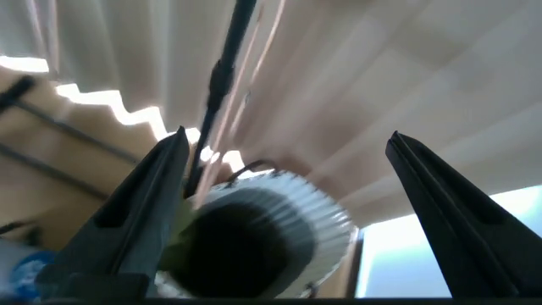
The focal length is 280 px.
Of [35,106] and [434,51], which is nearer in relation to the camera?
[434,51]

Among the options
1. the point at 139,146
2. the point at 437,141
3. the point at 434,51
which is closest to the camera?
the point at 434,51

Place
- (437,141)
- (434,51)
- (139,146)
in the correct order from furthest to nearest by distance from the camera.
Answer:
(139,146) → (437,141) → (434,51)

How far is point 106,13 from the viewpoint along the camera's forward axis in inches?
26.22

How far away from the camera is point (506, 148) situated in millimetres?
653

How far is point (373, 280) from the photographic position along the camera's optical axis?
103.5 cm

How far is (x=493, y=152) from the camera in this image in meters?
0.680

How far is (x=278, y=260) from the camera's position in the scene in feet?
3.239

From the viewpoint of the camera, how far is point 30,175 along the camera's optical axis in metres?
0.865

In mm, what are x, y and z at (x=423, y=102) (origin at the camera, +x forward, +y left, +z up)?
(672, -373, 124)

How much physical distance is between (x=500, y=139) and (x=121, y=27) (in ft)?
3.180

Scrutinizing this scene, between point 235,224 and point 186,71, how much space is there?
565 mm

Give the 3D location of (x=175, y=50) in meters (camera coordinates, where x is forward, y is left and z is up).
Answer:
(0.718, 0.251, 0.271)

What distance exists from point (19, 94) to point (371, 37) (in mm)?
1140

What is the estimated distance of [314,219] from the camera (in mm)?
835

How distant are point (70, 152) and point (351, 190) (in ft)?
3.363

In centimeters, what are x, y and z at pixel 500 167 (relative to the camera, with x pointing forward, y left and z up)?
(69.4, -58.1, -3.4)

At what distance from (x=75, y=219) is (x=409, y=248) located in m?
1.102

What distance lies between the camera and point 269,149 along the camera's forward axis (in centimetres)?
103.9

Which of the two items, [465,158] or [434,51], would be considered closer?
[434,51]

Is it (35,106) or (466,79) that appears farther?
(35,106)

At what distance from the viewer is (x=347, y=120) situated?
0.808 metres

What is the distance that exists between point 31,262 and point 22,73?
734mm
